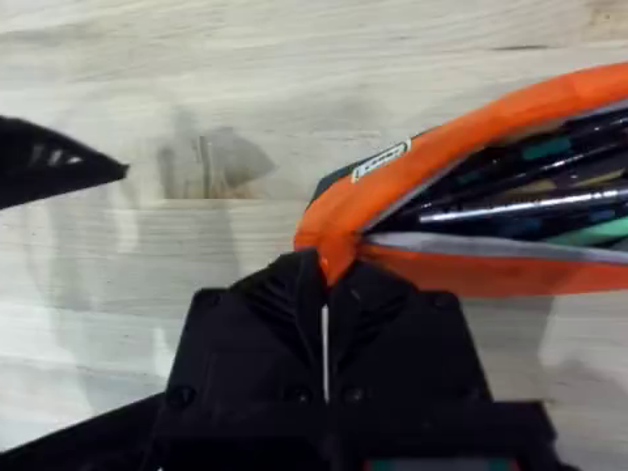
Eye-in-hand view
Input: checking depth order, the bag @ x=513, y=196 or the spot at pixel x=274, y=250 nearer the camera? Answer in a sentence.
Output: Of the bag @ x=513, y=196 and the spot at pixel x=274, y=250, the camera is closer to the bag @ x=513, y=196.
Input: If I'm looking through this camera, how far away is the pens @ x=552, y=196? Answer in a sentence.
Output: The pens @ x=552, y=196 are at a depth of 241 millimeters.
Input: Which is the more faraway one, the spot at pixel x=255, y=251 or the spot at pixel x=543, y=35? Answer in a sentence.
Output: Of the two, the spot at pixel x=255, y=251 and the spot at pixel x=543, y=35, the farther is the spot at pixel x=255, y=251.
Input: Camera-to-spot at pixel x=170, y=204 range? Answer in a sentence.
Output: The image puts the spot at pixel x=170, y=204 at a depth of 359 millimeters.
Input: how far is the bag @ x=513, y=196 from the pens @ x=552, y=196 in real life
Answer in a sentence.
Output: The actual distance between the pens @ x=552, y=196 and the bag @ x=513, y=196 is close to 19 millimeters.
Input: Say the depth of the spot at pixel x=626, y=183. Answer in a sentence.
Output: The spot at pixel x=626, y=183 has a depth from the camera of 232 millimeters.
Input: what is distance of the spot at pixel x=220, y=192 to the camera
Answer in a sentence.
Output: The estimated depth of the spot at pixel x=220, y=192 from the camera is 346 millimeters.
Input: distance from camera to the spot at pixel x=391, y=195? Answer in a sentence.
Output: The spot at pixel x=391, y=195 is at a depth of 208 millimeters.
